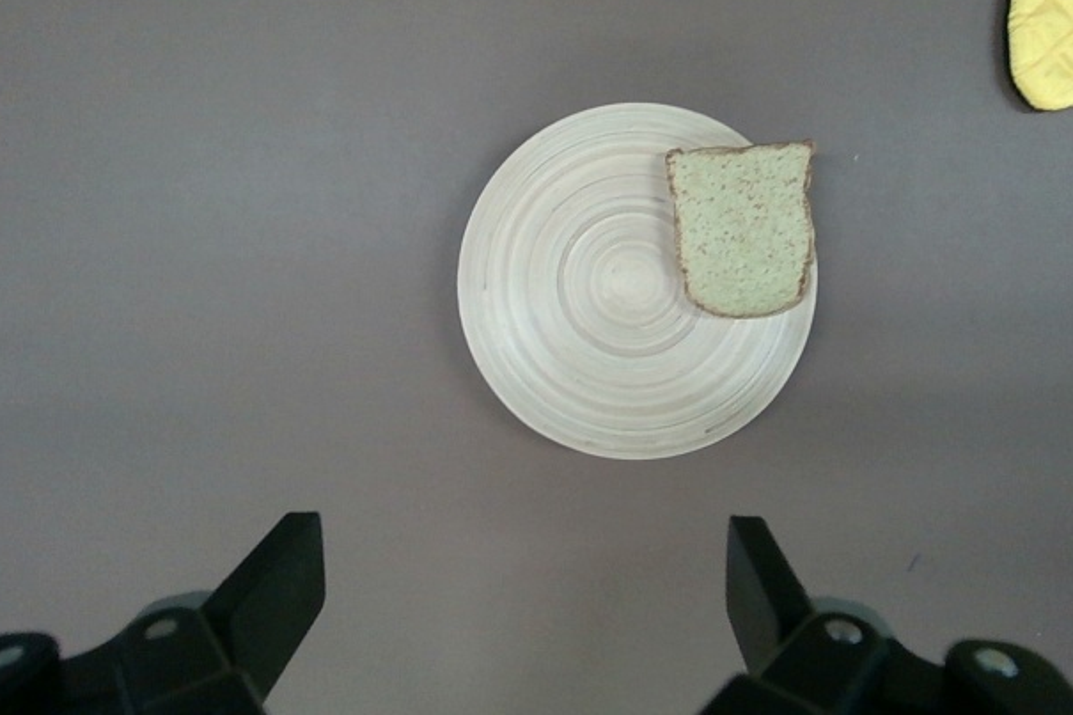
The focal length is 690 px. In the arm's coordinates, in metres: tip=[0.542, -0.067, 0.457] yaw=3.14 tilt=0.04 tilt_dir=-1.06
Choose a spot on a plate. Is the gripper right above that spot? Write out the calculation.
Plate: at (587, 337)
Where the gripper would land: (567, 341)
Gap right in the picture ≈ 0.018 m
Gap up in the picture ≈ 0.003 m
Picture right, in the arm's axes = (cos(yaw), sin(yaw)) = (cos(3.14), sin(3.14)) = (-1.000, 0.002)
Picture up, in the arm's axes = (-sin(yaw), cos(yaw)) = (-0.002, -1.000)
Move = gap right × picture right + gap up × picture up = 0.018 × (-1.000, 0.002) + 0.003 × (-0.002, -1.000) = (-0.018, -0.003) m
Target = tip + move = (0.542, -0.067) + (-0.018, -0.003) = (0.524, -0.070) m
Length of the move = √((-0.018)² + (-0.003)²) = 0.018 m
Lined up (within 0.02 m)? 0.018 < 0.02, so yes
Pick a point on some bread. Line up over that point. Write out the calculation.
Bread: at (745, 227)
Where the gripper would land: (567, 341)
Gap right in the picture ≈ 0.149 m
Gap up in the picture ≈ 0.095 m
Picture right, in the arm's axes = (cos(yaw), sin(yaw)) = (cos(3.14), sin(3.14)) = (-1.000, 0.002)
Picture up, in the arm's axes = (-sin(yaw), cos(yaw)) = (-0.002, -1.000)
Move = gap right × picture right + gap up × picture up = 0.149 × (-1.000, 0.002) + 0.095 × (-0.002, -1.000) = (-0.149, -0.095) m
Target = tip + move = (0.542, -0.067) + (-0.149, -0.095) = (0.393, -0.162) m
Length of the move = √((-0.149)² + (-0.095)²) = 0.177 m
Lined up before moving (within 0.02 m)? 0.177 ≥ 0.02, so no
